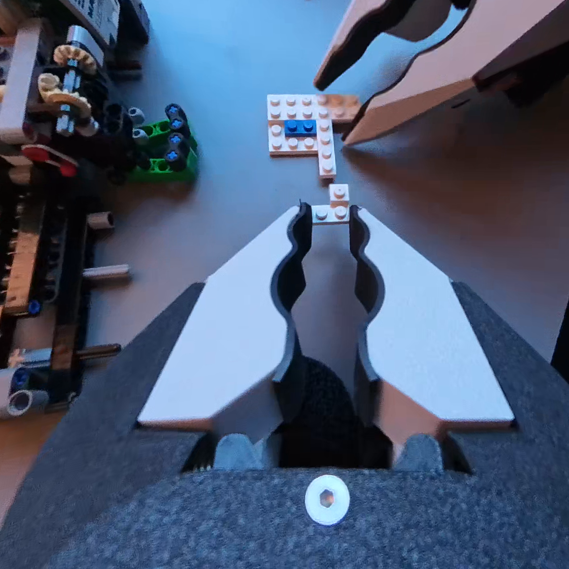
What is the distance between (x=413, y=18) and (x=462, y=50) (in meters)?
0.057

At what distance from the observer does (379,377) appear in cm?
7.1

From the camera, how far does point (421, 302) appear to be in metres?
0.086

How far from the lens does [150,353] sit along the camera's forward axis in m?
0.082

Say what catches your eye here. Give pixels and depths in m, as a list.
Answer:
- grey table [438, 238]: 0.162 m
- white plate assembly [326, 136]: 0.170 m
- half-built truck model [21, 44]: 0.139 m
- small white corner plate [334, 206]: 0.147 m

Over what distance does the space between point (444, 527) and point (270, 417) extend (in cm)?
3.6

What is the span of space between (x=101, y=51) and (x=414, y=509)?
18.6cm

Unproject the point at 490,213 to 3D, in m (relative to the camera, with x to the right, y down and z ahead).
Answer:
(0.103, -0.035, 0.163)

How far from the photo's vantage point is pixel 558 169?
167 millimetres

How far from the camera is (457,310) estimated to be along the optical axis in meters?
0.083

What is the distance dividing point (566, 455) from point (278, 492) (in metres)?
0.047

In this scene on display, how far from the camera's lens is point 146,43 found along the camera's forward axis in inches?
7.85

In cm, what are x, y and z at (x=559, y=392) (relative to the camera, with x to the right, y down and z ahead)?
(5.3, 2.0, 6.4)

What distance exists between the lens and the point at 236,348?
81 mm

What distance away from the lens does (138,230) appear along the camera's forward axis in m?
0.172
